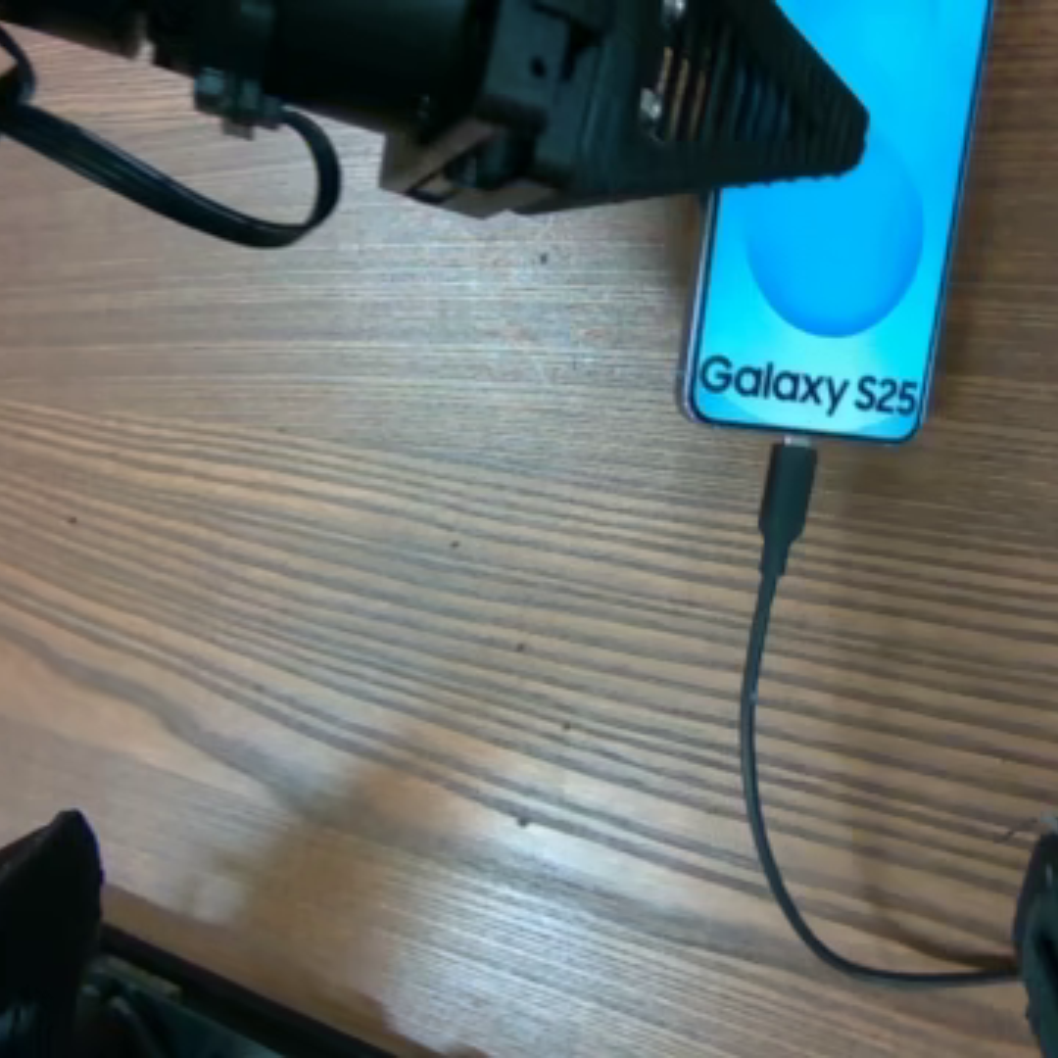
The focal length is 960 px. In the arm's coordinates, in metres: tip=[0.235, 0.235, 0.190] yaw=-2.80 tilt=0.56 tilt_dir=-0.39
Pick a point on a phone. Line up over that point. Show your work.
Phone: pixel (815, 327)
Where the gripper would land: (859, 610)
Offset right in the image ≈ -0.007 m
Offset up in the image ≈ 0.077 m
Image right, in the arm's axes = (cos(yaw), sin(yaw)) = (cos(-2.80), sin(-2.80)) = (-0.942, -0.335)
Image up, in the arm's axes = (-sin(yaw), cos(yaw)) = (0.335, -0.942)
Move = offset right × image right + offset up × image up = -0.007 × (-0.942, -0.335) + 0.077 × (0.335, -0.942) = (0.032, -0.070) m
New position = tip + move = (0.235, 0.235) + (0.032, -0.070) = (0.267, 0.165) m
Length of the move = √(0.032² + (-0.070)²) = 0.077 m
Lined up before the move (within 0.02 m)? 0.077 ≥ 0.02, so no
